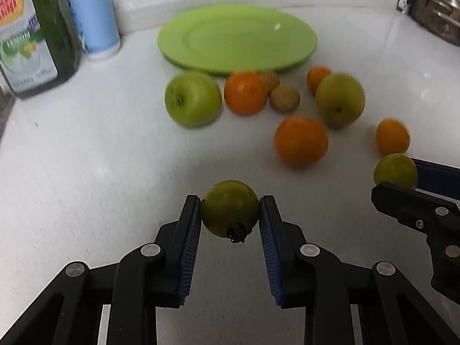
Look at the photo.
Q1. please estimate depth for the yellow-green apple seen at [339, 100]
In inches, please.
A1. 8.1 in, roughly.

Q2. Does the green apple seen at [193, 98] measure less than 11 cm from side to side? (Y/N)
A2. Y.

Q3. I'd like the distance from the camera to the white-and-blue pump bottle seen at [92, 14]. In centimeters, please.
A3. About 27.0 cm from the camera.

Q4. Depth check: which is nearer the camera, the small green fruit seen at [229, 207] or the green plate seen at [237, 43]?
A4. It looks like the small green fruit is nearer.

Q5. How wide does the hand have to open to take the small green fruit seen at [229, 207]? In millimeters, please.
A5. 26 mm wide.

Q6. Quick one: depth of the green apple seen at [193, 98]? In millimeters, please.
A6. About 204 mm.

